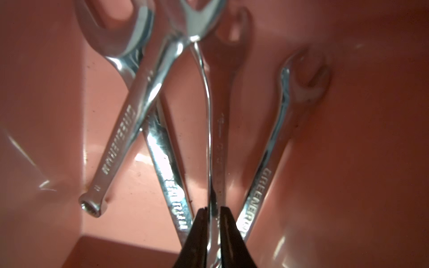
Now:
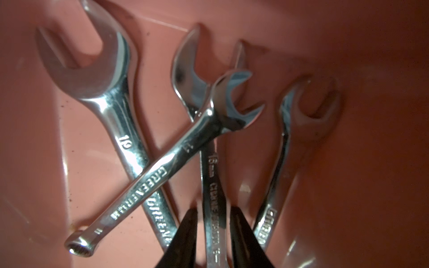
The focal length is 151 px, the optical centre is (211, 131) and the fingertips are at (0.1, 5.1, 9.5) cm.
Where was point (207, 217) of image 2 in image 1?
[212, 177]
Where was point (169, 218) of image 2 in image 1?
[176, 176]
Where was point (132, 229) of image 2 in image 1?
[142, 190]
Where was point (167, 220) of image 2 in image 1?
[175, 179]
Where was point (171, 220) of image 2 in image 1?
[178, 179]
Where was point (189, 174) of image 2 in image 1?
[197, 137]
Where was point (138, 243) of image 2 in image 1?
[146, 205]
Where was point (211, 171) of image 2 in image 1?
[218, 133]
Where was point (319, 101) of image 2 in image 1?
[312, 74]
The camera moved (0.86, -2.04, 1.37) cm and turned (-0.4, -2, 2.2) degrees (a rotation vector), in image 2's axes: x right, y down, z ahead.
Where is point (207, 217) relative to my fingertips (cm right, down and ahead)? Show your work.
Match in image 1: (212, 177)
Lens distortion: small
Corrected for the turn = (212, 177) rotated by (0.4, 2, -2.2) degrees = (219, 176)
Parallax in y = 176 - 217 = -41 px
Pixels from centre = 176 - 131 = 45 px
Depth = (focal length * move down - pixels from centre * move ahead) / parallax = (151 * (-2.04) - 45 * 1.37) / (-41) = (-308.04 - 61.65) / (-41) = -369.69 / (-41) = 9.0 cm
Right of the camera ≈ -0.3 cm
Down from the camera ≈ 4.8 cm
From the fingertips = (right, down, depth) - fingertips = (-0.3, 4.8, 9.0) - (0.1, 5.1, 9.5) = (-0.4, -0.3, -0.5) cm
Between the fingers? yes
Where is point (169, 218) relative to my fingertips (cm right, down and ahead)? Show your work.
Match in image 1: (176, 176)
Lens distortion: small
Corrected for the turn = (176, 176) rotated by (0.4, 2, -2.2) degrees = (183, 176)
Parallax in y = 176 - 218 = -42 px
Pixels from centre = 176 - 131 = 45 px
Depth = (focal length * move down - pixels from centre * move ahead) / parallax = (151 * (-2.04) - 45 * 1.37) / (-42) = (-308.04 - 61.65) / (-42) = -369.69 / (-42) = 8.8 cm
Right of the camera ≈ -2.5 cm
Down from the camera ≈ 4.7 cm
From the fingertips = (right, down, depth) - fingertips = (-2.5, 4.7, 8.8) - (0.1, 5.1, 9.5) = (-2.6, -0.4, -0.7) cm
Between the fingers? maybe
